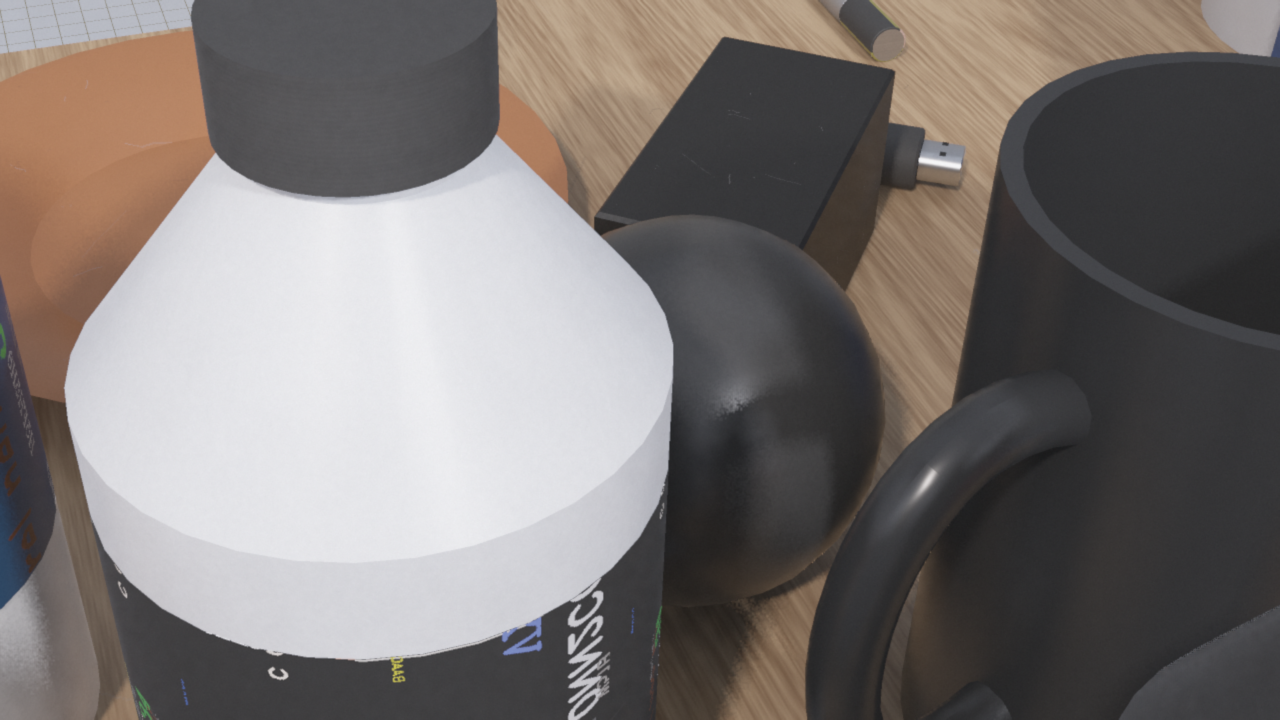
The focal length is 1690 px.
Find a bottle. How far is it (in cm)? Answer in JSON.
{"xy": [374, 399], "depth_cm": 16.8}
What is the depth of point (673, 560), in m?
0.266
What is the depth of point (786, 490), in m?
0.262
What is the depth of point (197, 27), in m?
0.163
